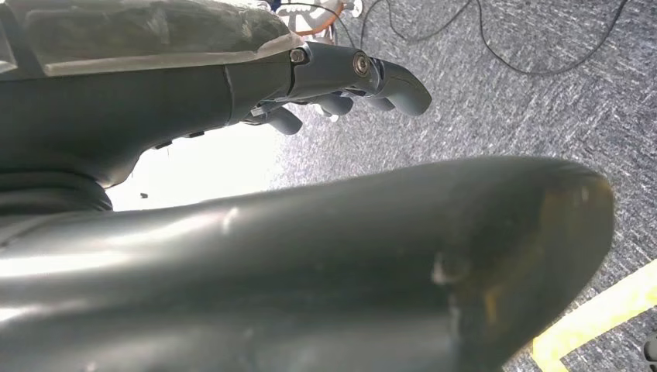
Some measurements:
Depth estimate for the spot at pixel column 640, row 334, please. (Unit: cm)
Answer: Roughly 41.1 cm.
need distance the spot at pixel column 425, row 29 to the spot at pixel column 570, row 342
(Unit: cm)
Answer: Roughly 60.2 cm.
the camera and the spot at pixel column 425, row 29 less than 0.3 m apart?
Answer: No.
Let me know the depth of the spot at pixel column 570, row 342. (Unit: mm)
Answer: Roughly 473 mm.
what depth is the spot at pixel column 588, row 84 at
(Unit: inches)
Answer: Roughly 17.3 in.
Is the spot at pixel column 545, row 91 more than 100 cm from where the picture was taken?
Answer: No.
